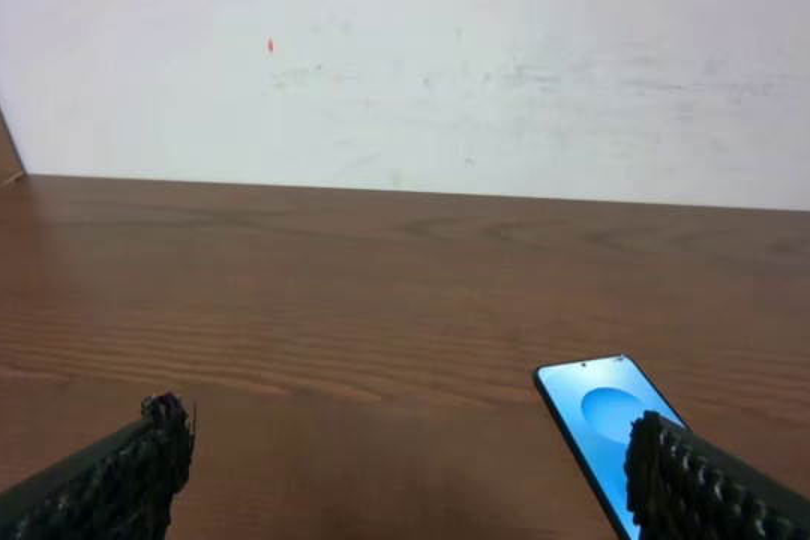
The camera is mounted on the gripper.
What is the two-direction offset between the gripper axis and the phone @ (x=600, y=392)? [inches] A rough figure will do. 5 in to the right, 6 in down.
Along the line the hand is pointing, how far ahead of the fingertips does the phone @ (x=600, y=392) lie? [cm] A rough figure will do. Around 18 cm.
